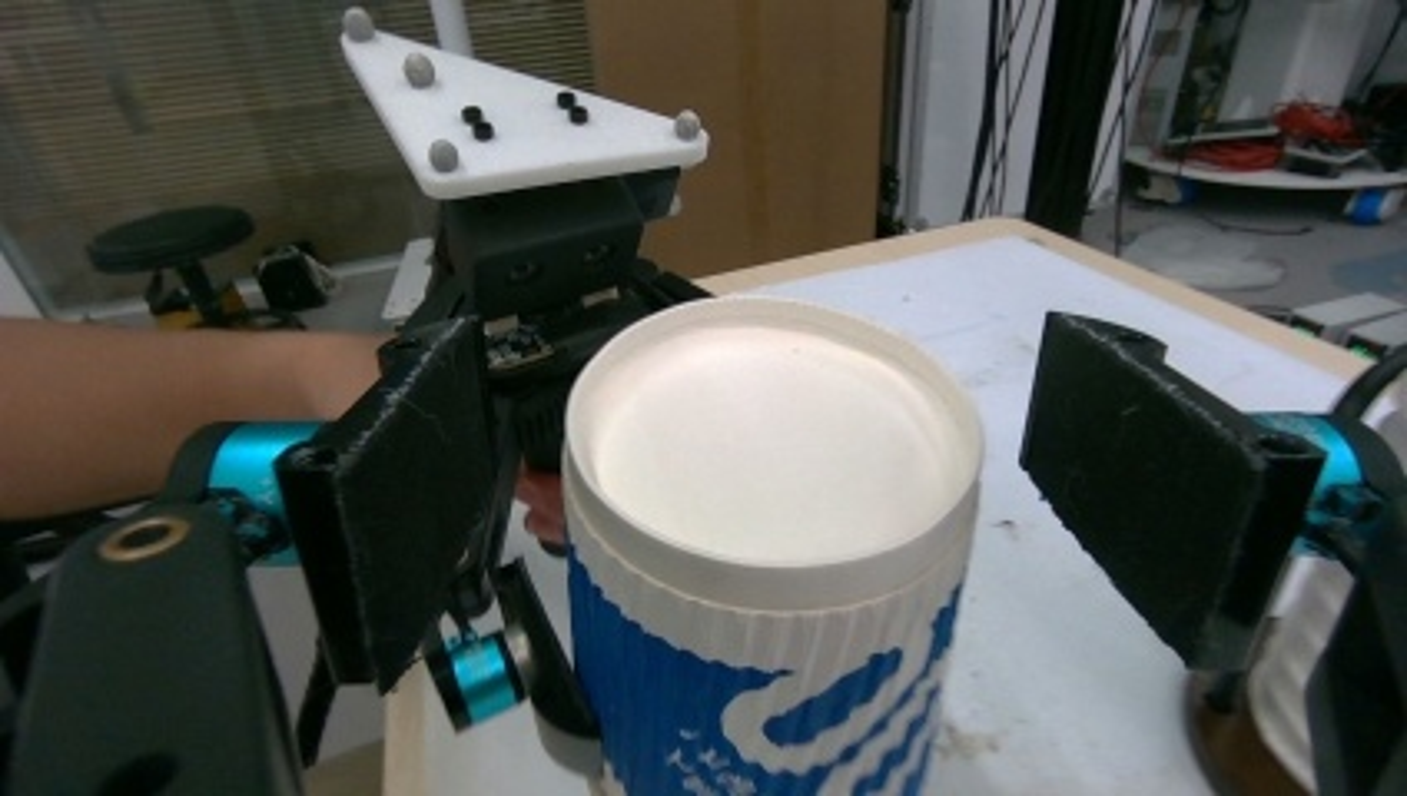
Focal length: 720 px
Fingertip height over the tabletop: 16.5 centimetres.
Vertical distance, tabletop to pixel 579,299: 15.9 centimetres.
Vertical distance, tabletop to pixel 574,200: 18.7 centimetres.
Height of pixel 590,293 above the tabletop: 16.0 centimetres.
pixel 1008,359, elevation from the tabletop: 0.0 centimetres.
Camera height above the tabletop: 23.2 centimetres.
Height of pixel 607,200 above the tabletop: 18.6 centimetres.
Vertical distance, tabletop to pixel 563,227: 18.3 centimetres.
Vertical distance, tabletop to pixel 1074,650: 0.0 centimetres.
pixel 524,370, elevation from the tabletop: 15.2 centimetres.
